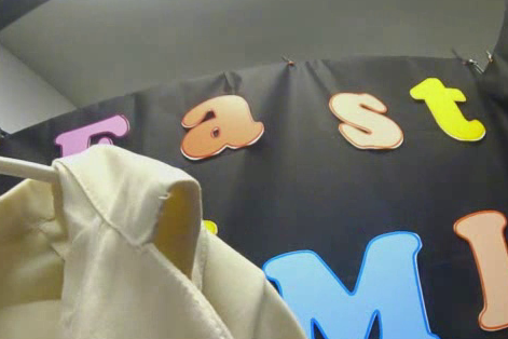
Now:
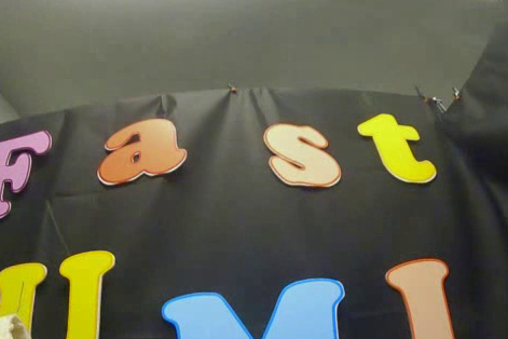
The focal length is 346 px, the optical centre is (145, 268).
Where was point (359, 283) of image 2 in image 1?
[433, 235]
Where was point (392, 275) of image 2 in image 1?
[459, 227]
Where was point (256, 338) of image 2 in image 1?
[349, 289]
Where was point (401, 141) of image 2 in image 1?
[451, 103]
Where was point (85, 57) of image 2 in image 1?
[129, 40]
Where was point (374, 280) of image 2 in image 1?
[445, 231]
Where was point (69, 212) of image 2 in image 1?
hidden
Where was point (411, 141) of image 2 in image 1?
[459, 103]
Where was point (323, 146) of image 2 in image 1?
[382, 111]
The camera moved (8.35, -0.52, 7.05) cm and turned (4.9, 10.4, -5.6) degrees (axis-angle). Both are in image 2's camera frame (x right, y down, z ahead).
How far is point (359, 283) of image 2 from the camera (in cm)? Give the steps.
Same point in image 1: (433, 235)
Lens distortion: too large to triangulate
Depth by eye ≈ 56.0 cm
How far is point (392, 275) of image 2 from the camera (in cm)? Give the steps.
Same point in image 1: (459, 227)
Lens distortion: too large to triangulate
Depth by eye ≈ 54.5 cm
